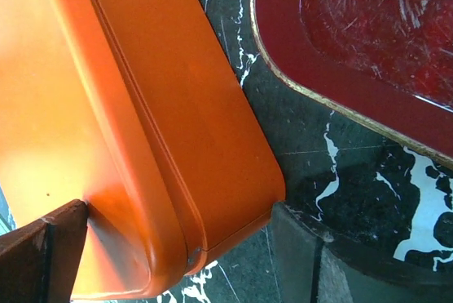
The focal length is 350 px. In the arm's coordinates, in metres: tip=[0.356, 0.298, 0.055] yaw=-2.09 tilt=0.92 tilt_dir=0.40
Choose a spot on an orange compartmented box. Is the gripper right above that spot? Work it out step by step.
Orange compartmented box: pixel (116, 121)
Where the gripper would land: (178, 208)
Error right in the image ≈ 0.003 m
Error up in the image ≈ 0.043 m
Image right, in the arm's axes = (cos(yaw), sin(yaw)) = (cos(-2.09), sin(-2.09)) = (-0.496, -0.868)
Image up, in the arm's axes = (-sin(yaw), cos(yaw)) = (0.868, -0.496)
Move = error right * image right + error up * image up = 0.003 * (-0.496, -0.868) + 0.043 * (0.868, -0.496) = (0.036, -0.024) m
New position = tip + move = (0.356, 0.298) + (0.036, -0.024) = (0.392, 0.274) m
Length of the move = sqrt(0.036^2 + (-0.024)^2) = 0.043 m
Lined up (within 0.02 m)? 0.043 >= 0.02, so no
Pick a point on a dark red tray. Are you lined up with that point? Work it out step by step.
Dark red tray: pixel (408, 47)
Where the gripper would land: (178, 208)
Error right in the image ≈ 0.066 m
Error up in the image ≈ 0.065 m
Image right, in the arm's axes = (cos(yaw), sin(yaw)) = (cos(-2.09), sin(-2.09)) = (-0.496, -0.868)
Image up, in the arm's axes = (-sin(yaw), cos(yaw)) = (0.868, -0.496)
Move = error right * image right + error up * image up = 0.066 * (-0.496, -0.868) + 0.065 * (0.868, -0.496) = (0.024, -0.090) m
New position = tip + move = (0.356, 0.298) + (0.024, -0.090) = (0.380, 0.208) m
Length of the move = sqrt(0.024^2 + (-0.090)^2) = 0.093 m
Lined up (within 0.02 m)? 0.093 >= 0.02, so no
